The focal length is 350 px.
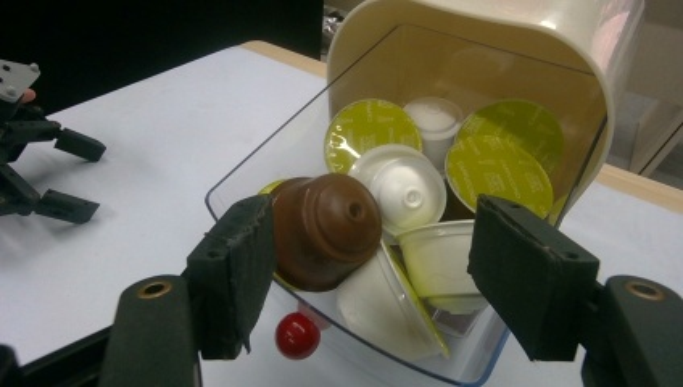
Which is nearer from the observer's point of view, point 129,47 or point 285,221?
point 285,221

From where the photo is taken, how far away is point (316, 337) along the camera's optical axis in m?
0.13

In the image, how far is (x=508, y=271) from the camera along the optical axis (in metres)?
0.08

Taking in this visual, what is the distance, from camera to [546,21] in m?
0.12

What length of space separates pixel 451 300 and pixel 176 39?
892 mm

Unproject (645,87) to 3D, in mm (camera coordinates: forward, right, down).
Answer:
(1274, 1115, -386)

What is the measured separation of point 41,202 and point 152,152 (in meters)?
0.12

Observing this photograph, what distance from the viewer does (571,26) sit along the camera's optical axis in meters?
0.12

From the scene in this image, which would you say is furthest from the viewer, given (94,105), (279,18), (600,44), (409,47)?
(279,18)

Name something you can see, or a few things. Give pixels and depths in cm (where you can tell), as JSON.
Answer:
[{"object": "brown pod", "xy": [327, 231], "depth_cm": 12.8}, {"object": "small red ball", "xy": [297, 336], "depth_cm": 12.8}, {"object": "clear drawer", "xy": [242, 181]}]

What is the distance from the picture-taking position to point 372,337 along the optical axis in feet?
0.42

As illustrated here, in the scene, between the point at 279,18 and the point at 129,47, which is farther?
the point at 279,18

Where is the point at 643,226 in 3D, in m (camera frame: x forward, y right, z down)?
(0.342, 0.298, 0.033)

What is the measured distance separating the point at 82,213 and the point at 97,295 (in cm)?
8.1

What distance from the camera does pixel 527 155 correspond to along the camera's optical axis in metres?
0.17

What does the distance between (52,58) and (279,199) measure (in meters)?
0.75

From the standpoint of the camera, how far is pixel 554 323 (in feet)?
0.23

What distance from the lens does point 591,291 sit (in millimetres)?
67
